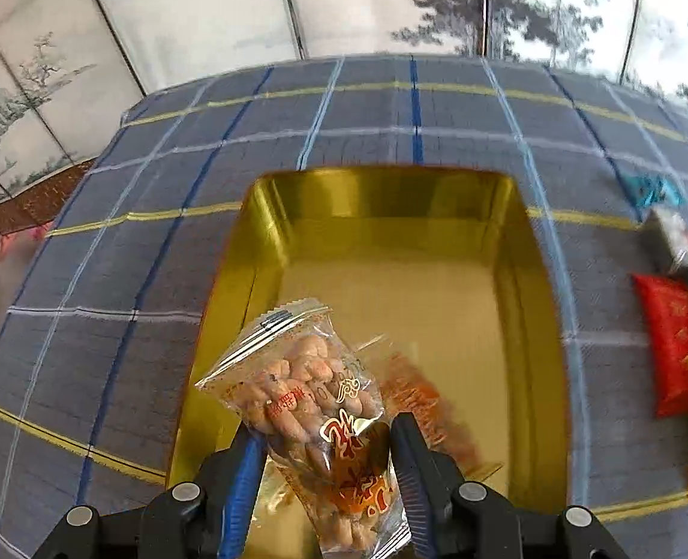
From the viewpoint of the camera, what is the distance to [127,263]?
0.939 feet

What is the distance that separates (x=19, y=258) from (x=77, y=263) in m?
1.811

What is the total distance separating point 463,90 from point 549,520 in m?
0.442

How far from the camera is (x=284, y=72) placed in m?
0.472

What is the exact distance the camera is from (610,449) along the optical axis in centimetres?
15.5

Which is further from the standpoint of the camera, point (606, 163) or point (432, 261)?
point (606, 163)

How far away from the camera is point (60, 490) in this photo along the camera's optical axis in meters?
0.172

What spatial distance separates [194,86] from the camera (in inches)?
20.01

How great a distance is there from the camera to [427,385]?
176 mm

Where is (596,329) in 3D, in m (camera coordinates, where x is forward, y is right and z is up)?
(0.200, 0.166, -0.027)

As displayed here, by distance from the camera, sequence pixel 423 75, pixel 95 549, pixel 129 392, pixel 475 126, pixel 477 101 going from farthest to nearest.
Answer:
pixel 423 75, pixel 477 101, pixel 475 126, pixel 129 392, pixel 95 549

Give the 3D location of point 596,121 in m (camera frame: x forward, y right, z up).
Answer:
(0.344, 0.305, 0.204)

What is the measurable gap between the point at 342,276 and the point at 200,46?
0.979 metres

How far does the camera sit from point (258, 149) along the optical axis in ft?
1.158

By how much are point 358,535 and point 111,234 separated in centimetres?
34.7

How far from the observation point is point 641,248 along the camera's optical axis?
23.2 centimetres

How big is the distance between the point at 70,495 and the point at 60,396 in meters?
0.081

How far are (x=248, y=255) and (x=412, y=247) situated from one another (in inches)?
4.36

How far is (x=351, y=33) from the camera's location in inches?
32.91

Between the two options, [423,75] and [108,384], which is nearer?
[108,384]

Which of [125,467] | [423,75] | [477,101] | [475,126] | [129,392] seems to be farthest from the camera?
[423,75]

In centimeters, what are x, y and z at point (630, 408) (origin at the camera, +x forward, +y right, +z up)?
(16.6, 17.8, -7.1)

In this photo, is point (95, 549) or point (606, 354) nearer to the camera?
point (95, 549)
